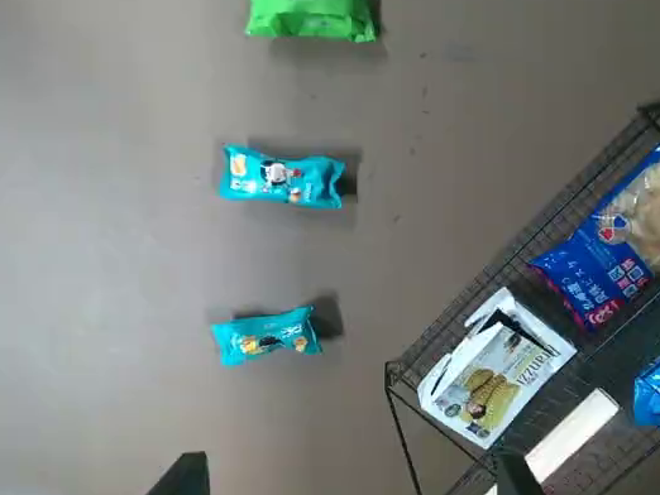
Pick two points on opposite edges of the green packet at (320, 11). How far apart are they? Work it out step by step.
Actual size: about 11.4 cm
Edge pixels: (252, 11), (369, 11)
Size in pixels = 369 - 252 = 117 px
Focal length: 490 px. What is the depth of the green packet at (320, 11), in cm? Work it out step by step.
Distance = focal length * actual size / size in pixels = 490 * 11.4 / 117 = 47.7 cm
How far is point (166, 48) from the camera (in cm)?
50.6
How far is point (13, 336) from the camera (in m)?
0.589
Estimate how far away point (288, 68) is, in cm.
51.0
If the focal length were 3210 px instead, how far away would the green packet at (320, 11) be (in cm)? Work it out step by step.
Distance = focal length * actual size / size in pixels = 3210 * 11.4 / 117 = 312.8 cm
